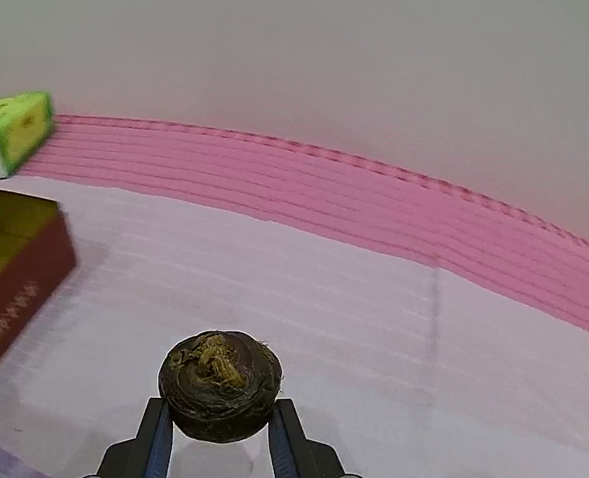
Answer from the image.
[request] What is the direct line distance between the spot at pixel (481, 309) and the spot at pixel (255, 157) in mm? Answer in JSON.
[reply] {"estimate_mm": 270}
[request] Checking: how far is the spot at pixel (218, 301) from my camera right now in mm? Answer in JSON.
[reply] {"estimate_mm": 260}
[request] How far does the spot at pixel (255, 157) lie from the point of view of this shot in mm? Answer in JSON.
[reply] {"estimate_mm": 423}
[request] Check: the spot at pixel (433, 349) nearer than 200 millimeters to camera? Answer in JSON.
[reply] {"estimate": false}
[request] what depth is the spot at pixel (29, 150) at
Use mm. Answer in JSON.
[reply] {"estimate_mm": 402}
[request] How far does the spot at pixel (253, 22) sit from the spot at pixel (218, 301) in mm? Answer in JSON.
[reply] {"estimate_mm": 310}
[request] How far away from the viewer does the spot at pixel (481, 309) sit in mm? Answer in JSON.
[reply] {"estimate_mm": 292}
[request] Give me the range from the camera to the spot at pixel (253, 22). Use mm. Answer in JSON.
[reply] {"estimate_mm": 389}
